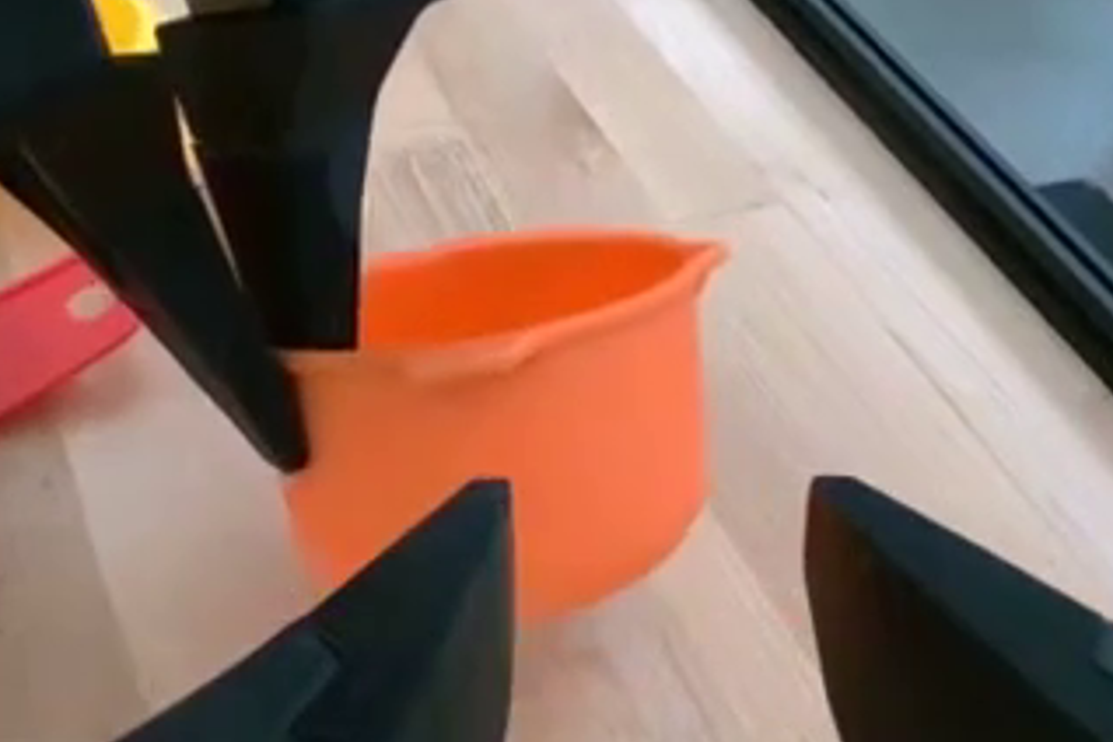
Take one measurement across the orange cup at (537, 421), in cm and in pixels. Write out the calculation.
Physical size ≈ 6.8 cm
Edges: (302, 404), (700, 434)
Size in the image = sqrt((700 - 302)^2 + (434 - 404)^2) = 399 px
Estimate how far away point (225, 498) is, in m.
0.249
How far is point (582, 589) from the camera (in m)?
0.190
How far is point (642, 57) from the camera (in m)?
0.416
